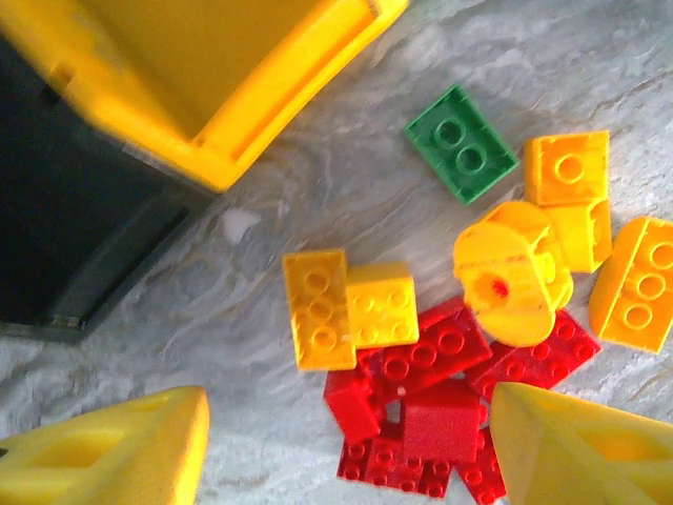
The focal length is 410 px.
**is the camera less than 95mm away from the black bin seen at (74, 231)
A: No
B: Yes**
A

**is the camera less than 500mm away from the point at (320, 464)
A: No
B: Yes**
B

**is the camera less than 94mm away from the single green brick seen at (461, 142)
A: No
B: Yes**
A

